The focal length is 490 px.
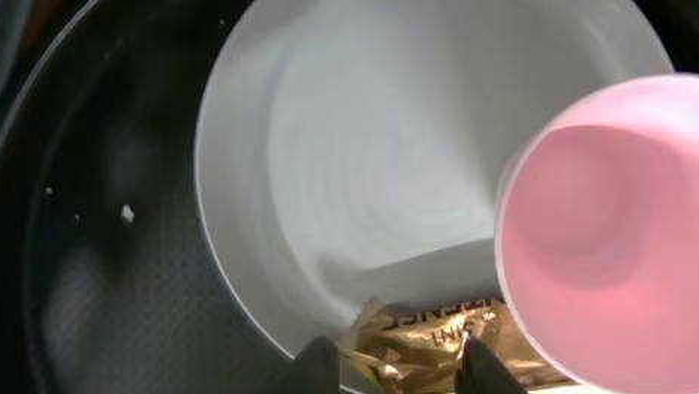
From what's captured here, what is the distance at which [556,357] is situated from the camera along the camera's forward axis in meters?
0.113

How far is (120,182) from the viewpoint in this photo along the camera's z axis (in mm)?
233

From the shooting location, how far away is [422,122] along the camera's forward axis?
19.9 centimetres

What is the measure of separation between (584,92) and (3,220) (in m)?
0.261

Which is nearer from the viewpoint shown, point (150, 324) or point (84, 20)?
point (84, 20)

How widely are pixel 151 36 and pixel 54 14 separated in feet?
0.130

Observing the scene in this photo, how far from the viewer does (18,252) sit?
0.803 ft

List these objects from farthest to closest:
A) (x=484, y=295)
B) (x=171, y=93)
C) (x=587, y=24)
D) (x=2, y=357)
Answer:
(x=2, y=357) → (x=171, y=93) → (x=484, y=295) → (x=587, y=24)

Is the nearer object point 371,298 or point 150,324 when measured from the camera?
point 371,298

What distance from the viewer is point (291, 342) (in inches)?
7.96

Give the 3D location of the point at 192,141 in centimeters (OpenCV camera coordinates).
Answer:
(-7.0, -2.5, 22.3)

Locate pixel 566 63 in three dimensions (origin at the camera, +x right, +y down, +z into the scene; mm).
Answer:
(86, -52, 183)

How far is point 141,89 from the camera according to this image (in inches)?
8.89

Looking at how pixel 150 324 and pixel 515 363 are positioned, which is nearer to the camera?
pixel 515 363

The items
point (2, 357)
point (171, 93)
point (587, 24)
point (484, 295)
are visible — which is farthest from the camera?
point (2, 357)

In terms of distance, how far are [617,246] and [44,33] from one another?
0.815 ft

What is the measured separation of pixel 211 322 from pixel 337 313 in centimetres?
6.1

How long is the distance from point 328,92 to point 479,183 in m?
0.074

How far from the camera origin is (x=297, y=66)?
0.667 feet

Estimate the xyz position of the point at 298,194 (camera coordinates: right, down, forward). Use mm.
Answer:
(-21, -1, 213)

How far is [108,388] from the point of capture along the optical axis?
0.804 ft

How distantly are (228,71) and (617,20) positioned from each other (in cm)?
14.8

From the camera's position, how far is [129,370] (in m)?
0.242
